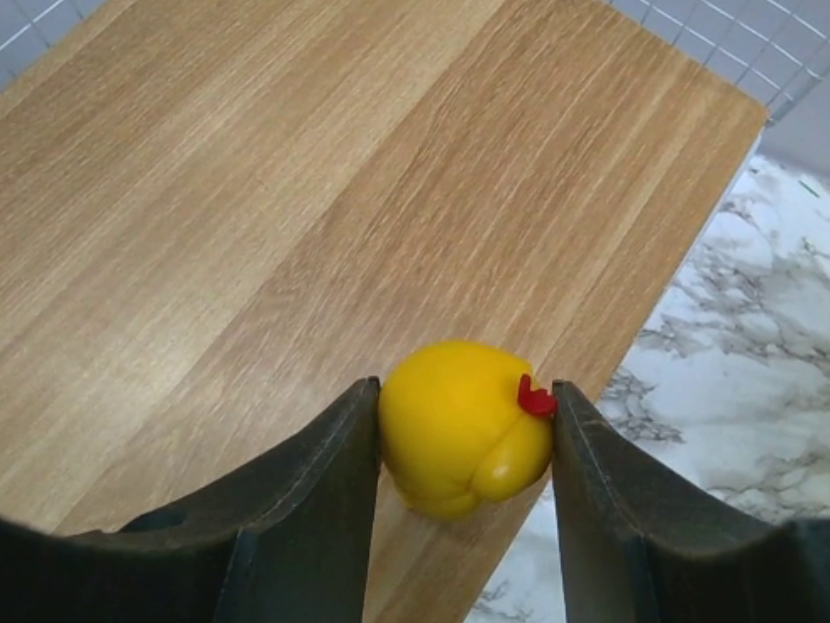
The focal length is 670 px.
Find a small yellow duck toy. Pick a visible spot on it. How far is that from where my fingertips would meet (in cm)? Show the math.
Where the fingertips would meet: at (467, 396), depth: about 14.9 cm
Small yellow duck toy: at (466, 413), depth: about 12.4 cm
Ahead = object depth - fingertip depth = 12.4 - 14.9 = -2.5 cm
Right of the fingertips: about 0.1 cm
Down from the fingertips: about 0.0 cm
Distance = sqrt(ahead^2 + right^2 + down^2) = sqrt((-2.5)^2 + 0.1^2 + 0.0^2) = 2.5 cm
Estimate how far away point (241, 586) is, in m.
0.061
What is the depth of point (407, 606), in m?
0.162
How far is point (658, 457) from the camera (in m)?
0.613
